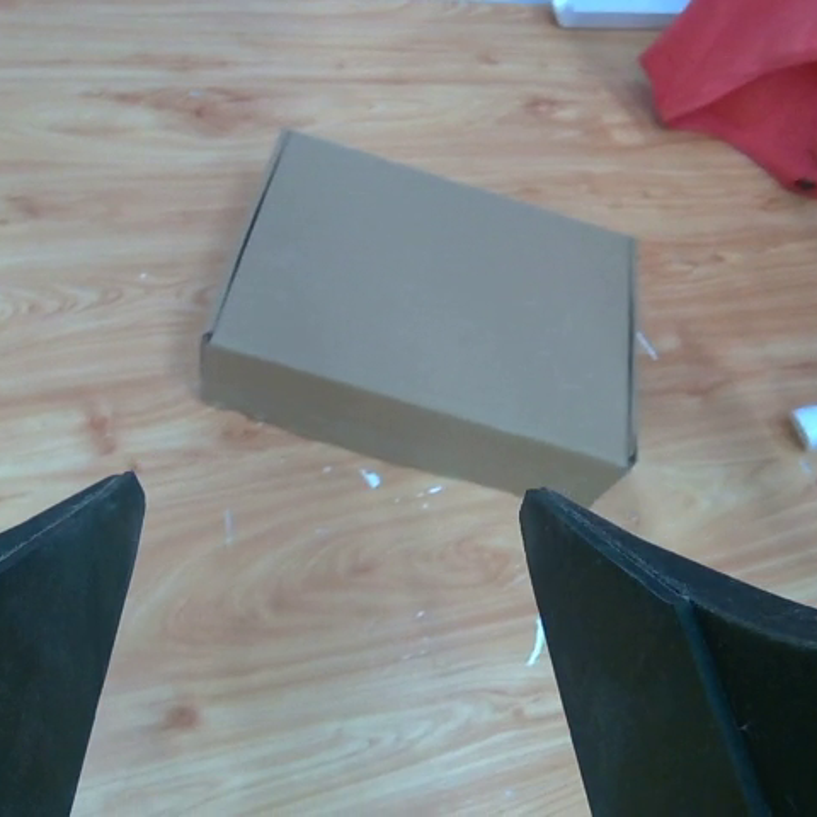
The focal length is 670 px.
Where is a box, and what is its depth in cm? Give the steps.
Position in the image: (433, 332)
Opposite edges: (236, 263), (635, 388)
Size in the image = sqrt((635 - 236)^2 + (388 - 263)^2) = 418 px
Real size ≈ 25.6 cm
Distance from the camera = focal length * real size / size in the image = 670 * 25.6 / 418 = 41.0 cm
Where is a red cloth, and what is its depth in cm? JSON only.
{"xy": [773, 75], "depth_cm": 56.3}
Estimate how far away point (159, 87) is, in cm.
53.1
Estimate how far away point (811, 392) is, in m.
0.520
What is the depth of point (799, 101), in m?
0.573
